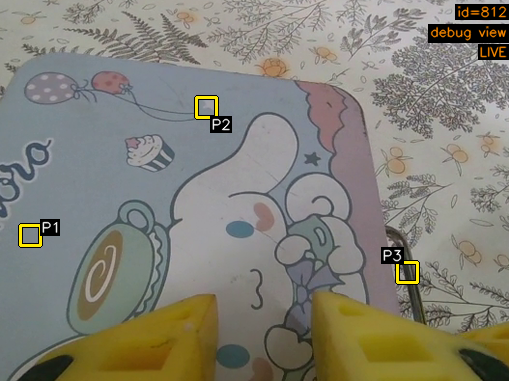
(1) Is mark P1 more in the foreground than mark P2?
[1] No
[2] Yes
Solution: [2] Yes
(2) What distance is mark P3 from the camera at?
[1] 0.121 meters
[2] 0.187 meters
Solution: [2] 0.187 meters
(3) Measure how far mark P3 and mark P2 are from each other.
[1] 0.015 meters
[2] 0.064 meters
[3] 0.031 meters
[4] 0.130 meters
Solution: [4] 0.130 meters
